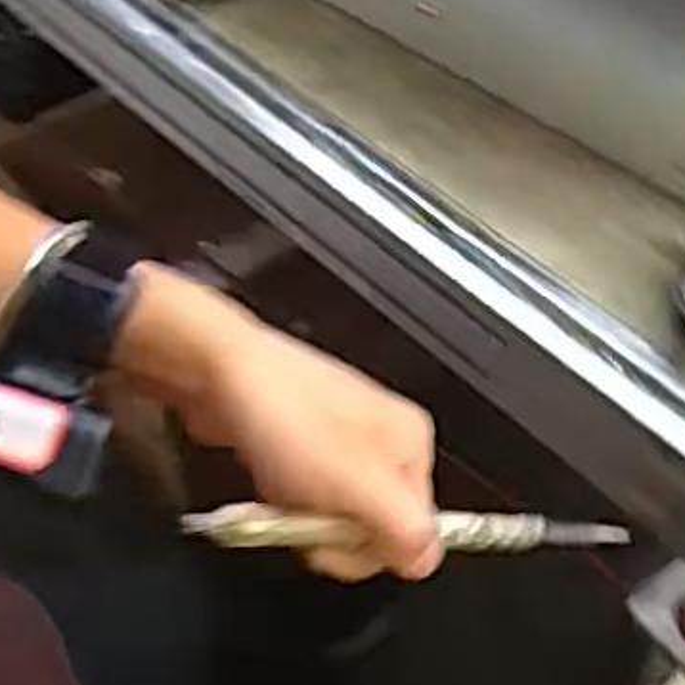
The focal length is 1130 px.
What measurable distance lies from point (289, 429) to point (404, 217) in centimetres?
24.9

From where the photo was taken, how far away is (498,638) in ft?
3.65

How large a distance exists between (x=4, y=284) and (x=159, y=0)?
380mm

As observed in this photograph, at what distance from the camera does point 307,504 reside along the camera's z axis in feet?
1.33

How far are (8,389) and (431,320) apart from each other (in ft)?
0.96

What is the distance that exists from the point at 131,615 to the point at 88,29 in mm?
680

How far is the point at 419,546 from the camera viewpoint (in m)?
0.41

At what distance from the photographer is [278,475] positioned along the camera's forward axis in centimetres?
40.2

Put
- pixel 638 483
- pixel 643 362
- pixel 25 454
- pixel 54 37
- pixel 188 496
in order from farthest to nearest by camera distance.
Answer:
pixel 188 496 → pixel 54 37 → pixel 638 483 → pixel 643 362 → pixel 25 454

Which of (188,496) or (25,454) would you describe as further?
(188,496)

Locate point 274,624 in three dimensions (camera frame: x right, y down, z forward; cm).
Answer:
(-7.0, 29.3, 118.7)

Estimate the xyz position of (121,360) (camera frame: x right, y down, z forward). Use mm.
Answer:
(-79, 6, 408)

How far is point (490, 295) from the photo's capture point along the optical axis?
580mm

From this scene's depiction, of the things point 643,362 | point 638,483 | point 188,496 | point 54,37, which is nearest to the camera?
point 643,362

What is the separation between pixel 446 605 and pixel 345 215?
2.025ft

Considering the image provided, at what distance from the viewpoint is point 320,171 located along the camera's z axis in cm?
63.8

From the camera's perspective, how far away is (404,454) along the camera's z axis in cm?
41.3

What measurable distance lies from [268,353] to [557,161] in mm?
290

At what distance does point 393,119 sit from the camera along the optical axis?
663 mm

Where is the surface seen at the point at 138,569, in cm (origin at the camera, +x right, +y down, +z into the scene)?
(-21.8, 24.2, 122.3)

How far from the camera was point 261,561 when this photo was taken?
47.21 inches

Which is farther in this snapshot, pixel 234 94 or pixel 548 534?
pixel 234 94

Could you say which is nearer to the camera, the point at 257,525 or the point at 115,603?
the point at 257,525
